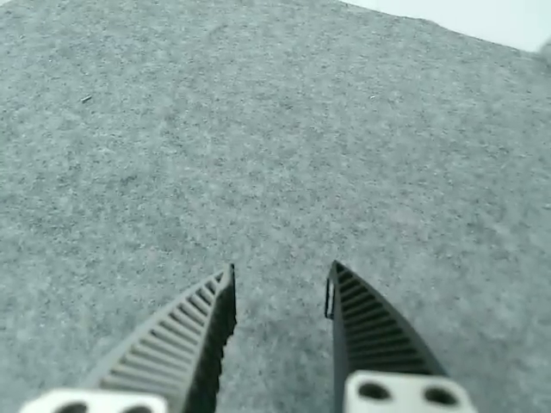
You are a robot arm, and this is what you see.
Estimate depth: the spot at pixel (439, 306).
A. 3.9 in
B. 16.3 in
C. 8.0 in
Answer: C
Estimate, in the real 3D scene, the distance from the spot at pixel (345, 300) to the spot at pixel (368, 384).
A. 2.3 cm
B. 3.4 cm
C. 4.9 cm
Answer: B
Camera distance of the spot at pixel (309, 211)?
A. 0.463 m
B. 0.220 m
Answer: B
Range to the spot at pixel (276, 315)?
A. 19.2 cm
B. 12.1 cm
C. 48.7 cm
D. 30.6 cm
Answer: A
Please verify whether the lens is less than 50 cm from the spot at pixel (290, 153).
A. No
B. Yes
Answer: B
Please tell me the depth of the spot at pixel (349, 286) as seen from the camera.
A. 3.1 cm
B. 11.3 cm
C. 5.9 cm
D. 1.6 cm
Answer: B
